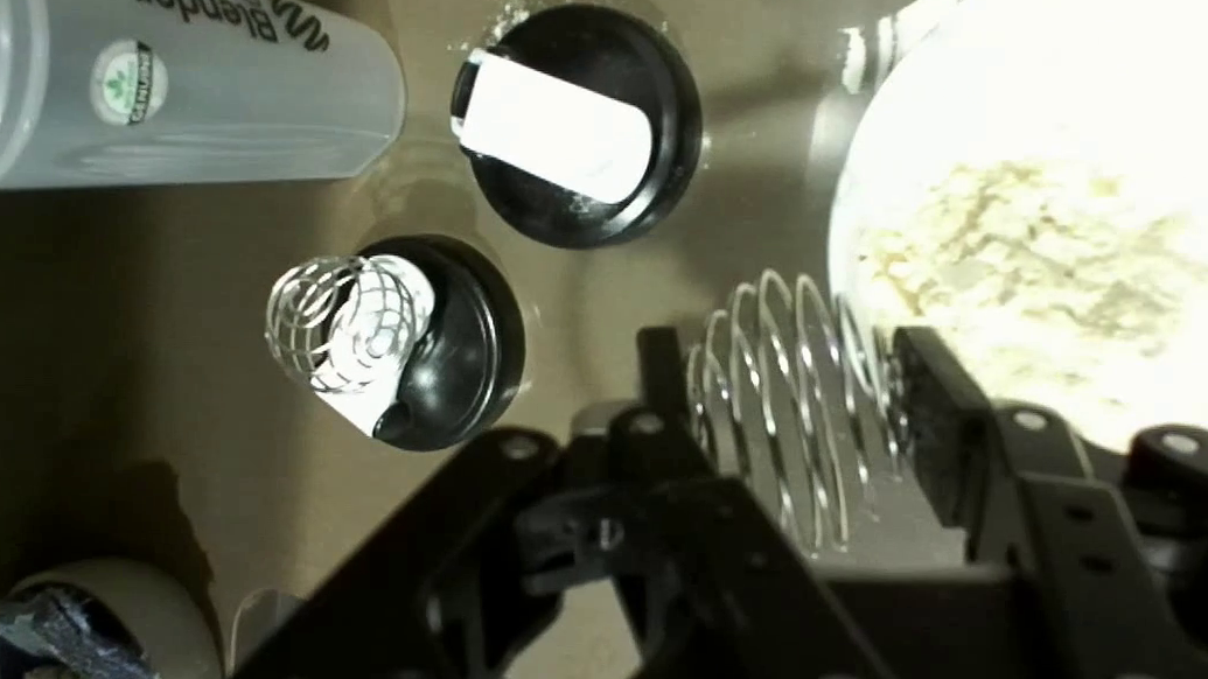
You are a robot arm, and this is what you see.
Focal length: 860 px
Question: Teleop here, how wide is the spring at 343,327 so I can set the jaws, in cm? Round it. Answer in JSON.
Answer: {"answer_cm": 6}

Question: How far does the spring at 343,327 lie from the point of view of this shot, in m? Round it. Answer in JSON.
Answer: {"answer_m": 0.34}

